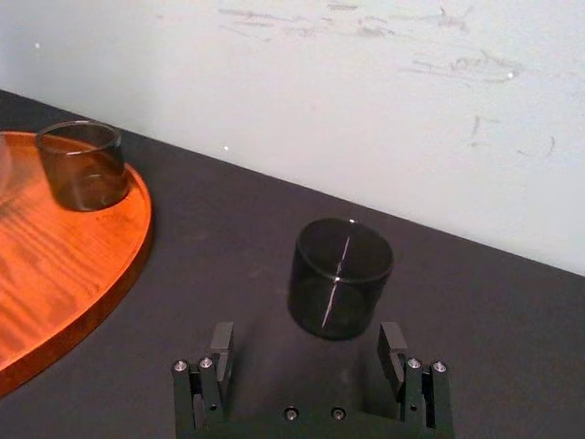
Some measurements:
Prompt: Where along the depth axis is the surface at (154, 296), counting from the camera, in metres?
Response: Somewhere near 0.264 m.

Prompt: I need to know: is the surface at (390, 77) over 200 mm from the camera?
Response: yes

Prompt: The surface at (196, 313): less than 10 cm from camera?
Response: no

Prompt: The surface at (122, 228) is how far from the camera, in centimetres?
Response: The depth is 31.8 cm.

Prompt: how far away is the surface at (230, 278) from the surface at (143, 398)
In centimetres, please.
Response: Estimated: 10.9 cm.

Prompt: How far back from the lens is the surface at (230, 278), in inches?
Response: 11.4 in or so.

